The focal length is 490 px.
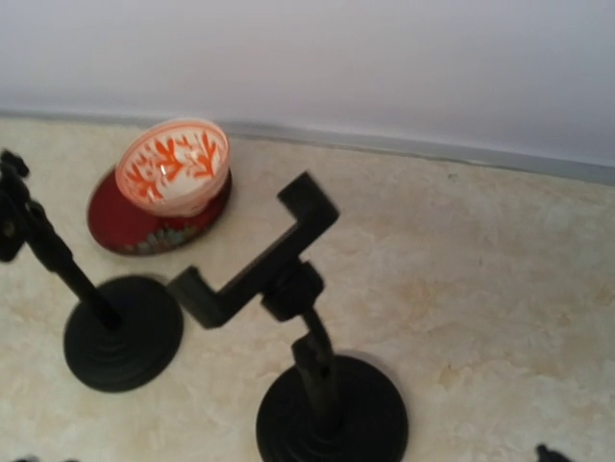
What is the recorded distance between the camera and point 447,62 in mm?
458

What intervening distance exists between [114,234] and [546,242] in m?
0.42

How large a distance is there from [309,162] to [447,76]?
0.17 m

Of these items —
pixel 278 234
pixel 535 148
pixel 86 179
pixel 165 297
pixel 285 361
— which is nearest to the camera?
pixel 285 361

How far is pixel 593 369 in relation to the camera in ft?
1.16

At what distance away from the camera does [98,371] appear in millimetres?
389

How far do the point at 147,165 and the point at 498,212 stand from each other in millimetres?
356

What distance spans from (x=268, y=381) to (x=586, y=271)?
0.30 meters

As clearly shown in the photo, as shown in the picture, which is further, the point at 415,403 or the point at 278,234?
the point at 278,234

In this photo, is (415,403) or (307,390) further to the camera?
(415,403)

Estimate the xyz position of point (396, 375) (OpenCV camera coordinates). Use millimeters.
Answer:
(73, 113, 373)

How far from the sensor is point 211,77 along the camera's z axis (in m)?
0.56

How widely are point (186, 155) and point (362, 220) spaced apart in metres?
0.20

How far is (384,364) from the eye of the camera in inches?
14.97

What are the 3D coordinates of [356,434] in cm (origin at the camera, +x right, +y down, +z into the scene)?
(3.8, 14.6, 33.7)

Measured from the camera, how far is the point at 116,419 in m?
0.37

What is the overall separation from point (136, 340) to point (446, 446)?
0.864 ft

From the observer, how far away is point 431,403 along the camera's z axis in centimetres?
35.6

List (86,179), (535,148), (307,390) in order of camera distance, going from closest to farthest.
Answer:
1. (307,390)
2. (535,148)
3. (86,179)

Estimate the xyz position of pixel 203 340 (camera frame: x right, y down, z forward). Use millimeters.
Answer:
(-86, 93, 411)

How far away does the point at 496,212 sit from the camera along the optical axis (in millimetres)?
458

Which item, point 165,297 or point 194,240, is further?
point 194,240

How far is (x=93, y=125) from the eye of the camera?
2.049ft
